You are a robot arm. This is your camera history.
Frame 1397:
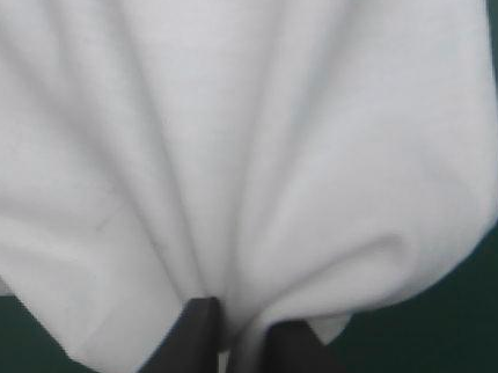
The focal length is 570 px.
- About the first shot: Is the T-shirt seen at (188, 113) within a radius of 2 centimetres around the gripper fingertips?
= no
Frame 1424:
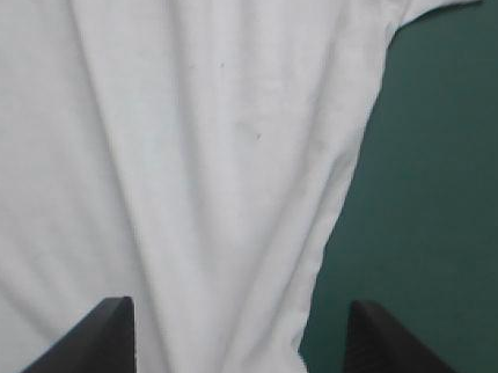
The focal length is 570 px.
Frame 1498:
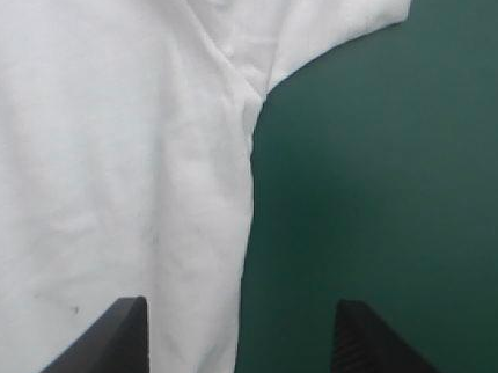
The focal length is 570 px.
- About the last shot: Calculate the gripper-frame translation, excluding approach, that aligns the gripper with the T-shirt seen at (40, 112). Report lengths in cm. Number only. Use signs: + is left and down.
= (7.3, -2.5)
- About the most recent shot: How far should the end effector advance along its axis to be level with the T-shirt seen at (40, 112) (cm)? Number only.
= 10.3
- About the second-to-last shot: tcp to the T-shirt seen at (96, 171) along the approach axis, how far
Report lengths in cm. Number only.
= 23.4
